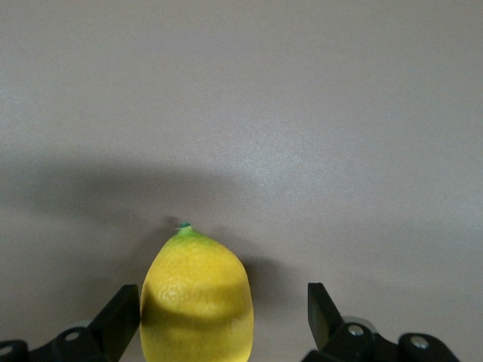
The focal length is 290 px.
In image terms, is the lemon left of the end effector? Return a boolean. True
